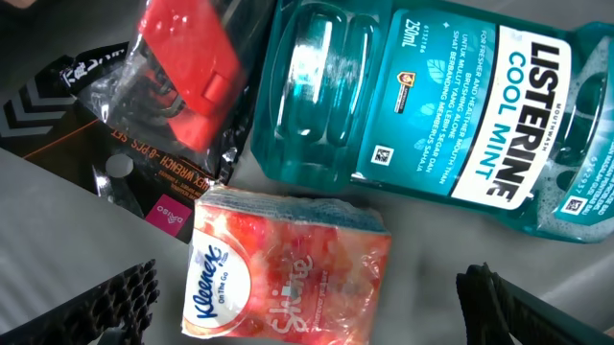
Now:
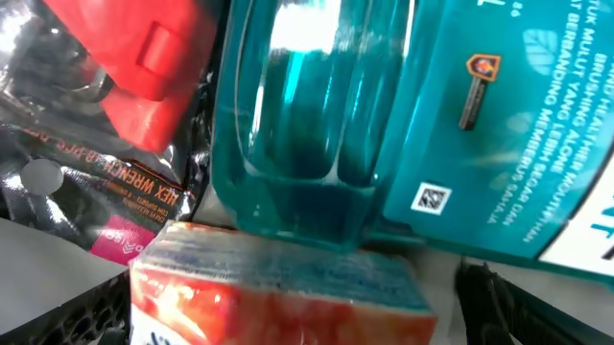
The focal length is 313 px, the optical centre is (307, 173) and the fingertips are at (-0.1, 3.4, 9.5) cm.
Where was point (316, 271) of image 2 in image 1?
[314, 212]
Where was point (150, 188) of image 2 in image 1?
[191, 177]
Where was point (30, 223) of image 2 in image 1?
[108, 197]
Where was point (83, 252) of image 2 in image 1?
[142, 220]
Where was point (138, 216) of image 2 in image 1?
[181, 196]
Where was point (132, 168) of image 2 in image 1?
[180, 163]
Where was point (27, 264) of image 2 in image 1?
[102, 227]
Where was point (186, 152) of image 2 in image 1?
[219, 153]
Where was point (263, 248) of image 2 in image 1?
[276, 201]
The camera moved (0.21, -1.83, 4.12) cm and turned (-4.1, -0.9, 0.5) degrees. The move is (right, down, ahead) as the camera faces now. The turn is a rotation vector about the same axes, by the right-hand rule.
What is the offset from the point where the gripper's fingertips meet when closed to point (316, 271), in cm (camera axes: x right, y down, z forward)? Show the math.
Match in image 1: (314, 212)
Lens distortion: small
With the camera's turn undone = (314, 212) rotated by (4.1, 0.9, -0.5) degrees = (319, 189)
Parallax in y = 189 - 271 = -82 px
Pixels from centre = 189 - 173 = 16 px
Depth = (focal length * move down - pixels from centre * move ahead) / parallax = (313 * (-1.83) - 16 * 4.12) / (-82) = (-572.79 - 65.92) / (-82) = -638.71 / (-82) = 7.8 cm
Right of the camera = (x - centre x) * depth / focal length = (316 - 307) * 7.8 / 313 = 0.2 cm
Down from the camera = (y - centre y) * depth / focal length = (271 - 173) * 7.8 / 313 = 2.4 cm
From the fingertips = (right, down, depth) - fingertips = (0.2, 2.4, 7.8) - (-0.1, 3.4, 9.5) = (0.3, -1.0, -1.7) cm
Between the fingers? maybe
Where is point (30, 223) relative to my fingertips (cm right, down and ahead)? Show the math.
Match in image 1: (108, 197)
Lens distortion: small
With the camera's turn undone = (108, 197) rotated by (4.1, 0.9, -0.5) degrees = (116, 176)
Parallax in x = 116 - 30 = 86 px
Pixels from centre = 116 - 307 = -191 px
Depth = (focal length * move right - pixels from centre * move ahead) / parallax = (313 * 0.21 - (-191) * 4.12) / 86 = (65.73 - (-786.92)) / 86 = 852.65 / 86 = 9.9 cm
Right of the camera = (x - centre x) * depth / focal length = (30 - 307) * 9.9 / 313 = -8.8 cm
Down from the camera = (y - centre y) * depth / focal length = (223 - 173) * 9.9 / 313 = 1.6 cm
From the fingertips = (right, down, depth) - fingertips = (-8.8, 1.6, 9.9) - (-0.1, 3.4, 9.5) = (-8.7, -1.8, 0.4) cm
Between the fingers? no
